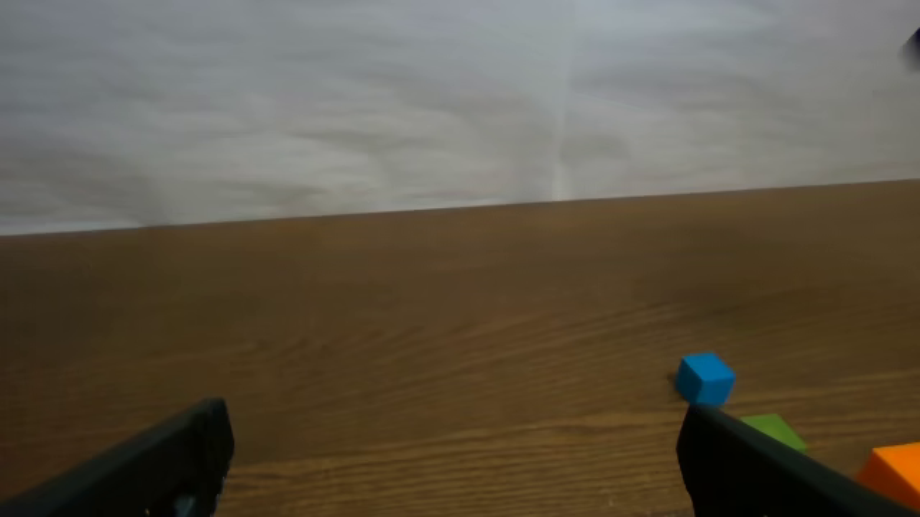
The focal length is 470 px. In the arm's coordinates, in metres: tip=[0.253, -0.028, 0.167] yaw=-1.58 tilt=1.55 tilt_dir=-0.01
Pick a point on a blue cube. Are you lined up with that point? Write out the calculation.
Blue cube: at (705, 379)
Where the gripper would land if lowered vertically: below the picture
Error right in the picture ≈ 0.168 m
Error up in the picture ≈ 0.189 m
Picture right, in the arm's axes = (cos(yaw), sin(yaw)) = (cos(-1.58), sin(-1.58)) = (-0.009, -1.000)
Picture up, in the arm's axes = (-sin(yaw), cos(yaw)) = (1.000, -0.009)
Move = error right * picture right + error up * picture up = 0.168 * (-0.009, -1.000) + 0.189 * (1.000, -0.009) = (0.187, -0.170) m
Goal = tip + move = (0.253, -0.028) + (0.187, -0.170) = (0.440, -0.198) m
Distance to move = sqrt(0.187^2 + (-0.170)^2) = 0.253 m
Lined up (within 0.02 m)? 0.253 >= 0.02, so no
